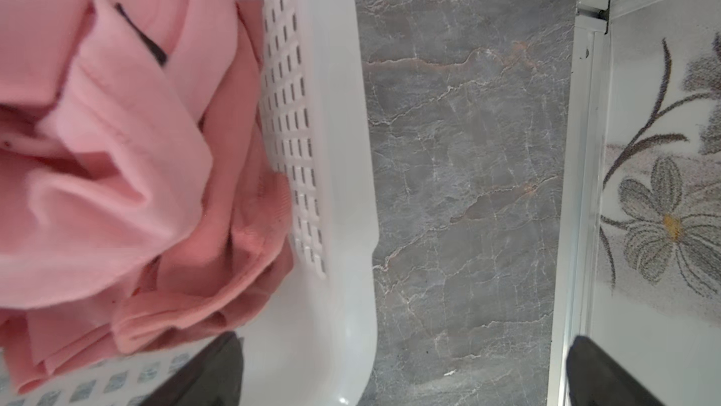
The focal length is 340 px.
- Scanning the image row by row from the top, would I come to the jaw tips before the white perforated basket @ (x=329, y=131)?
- no
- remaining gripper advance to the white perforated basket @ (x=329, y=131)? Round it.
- about 0.04 metres
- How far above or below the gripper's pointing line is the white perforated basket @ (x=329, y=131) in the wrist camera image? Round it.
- 0.05 metres up
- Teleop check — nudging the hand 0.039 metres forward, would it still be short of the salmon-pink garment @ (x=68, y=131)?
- no
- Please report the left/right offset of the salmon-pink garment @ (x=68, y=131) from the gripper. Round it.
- 0.09 metres to the left
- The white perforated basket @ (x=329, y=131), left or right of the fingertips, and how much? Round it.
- 0.02 metres to the left
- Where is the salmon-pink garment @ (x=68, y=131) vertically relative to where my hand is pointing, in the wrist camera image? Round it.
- 0.06 metres up
